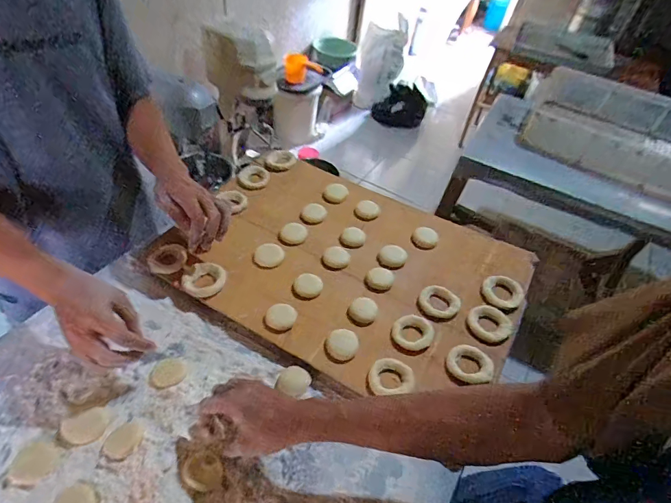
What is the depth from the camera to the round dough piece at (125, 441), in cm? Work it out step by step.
Edges: (106, 458), (140, 424)
Real size parallel to the image plane: about 6.0 cm
Size in the image = sqrt((140 - 106)^2 + (458 - 424)^2) = 48 px
Focal length: about 390 px
Depth = focal length * real size / size in the image = 390 * 6.0 / 48 = 48.8 cm
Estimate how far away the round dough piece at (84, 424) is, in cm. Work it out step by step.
Edges: (58, 438), (111, 415)
Real size parallel to the image plane: about 7.4 cm
Size in the image = sqrt((111 - 58)^2 + (438 - 415)^2) = 58 px
Depth = focal length * real size / size in the image = 390 * 7.4 / 58 = 49.8 cm
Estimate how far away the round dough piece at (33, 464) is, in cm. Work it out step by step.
Edges: (11, 485), (53, 443)
Real size parallel to the image plane: about 7.2 cm
Size in the image = sqrt((53 - 11)^2 + (485 - 443)^2) = 59 px
Depth = focal length * real size / size in the image = 390 * 7.2 / 59 = 47.6 cm
